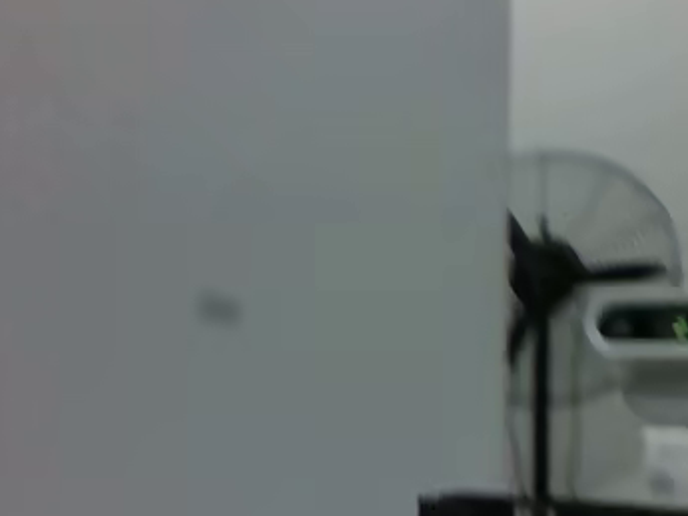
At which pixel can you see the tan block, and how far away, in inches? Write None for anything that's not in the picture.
None
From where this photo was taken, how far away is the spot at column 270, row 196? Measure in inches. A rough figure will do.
33
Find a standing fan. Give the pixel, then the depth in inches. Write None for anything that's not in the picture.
column 565, row 269, 91 inches
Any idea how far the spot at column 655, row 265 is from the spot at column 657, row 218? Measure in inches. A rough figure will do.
4
